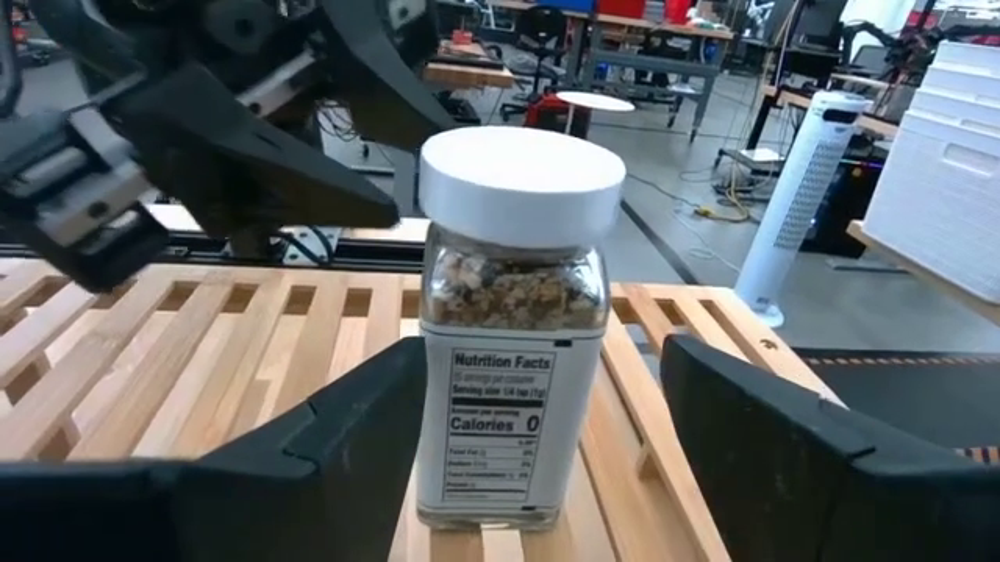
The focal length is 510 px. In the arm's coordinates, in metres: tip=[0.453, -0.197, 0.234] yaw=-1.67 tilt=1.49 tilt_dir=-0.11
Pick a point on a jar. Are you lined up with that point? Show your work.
Jar: pixel (519, 184)
Where the gripper would land if it went straight down: (546, 367)
Error right in the image ≈ -0.012 m
Error up in the image ≈ 0.003 m
Image right, in the arm's axes = (cos(yaw), sin(yaw)) = (cos(-1.67), sin(-1.67)) = (-0.099, -0.995)
Image up, in the arm's axes = (-sin(yaw), cos(yaw)) = (0.995, -0.099)
Move = error right × image right + error up × image up = -0.012 × (-0.099, -0.995) + 0.003 × (0.995, -0.099) = (0.004, 0.012) m
New position = tip + move = (0.453, -0.197) + (0.004, 0.012) = (0.457, -0.185) m
Length of the move = √(0.004² + 0.012²) = 0.013 m
Lined up (within 0.02 m)? 0.013 < 0.02, so yes
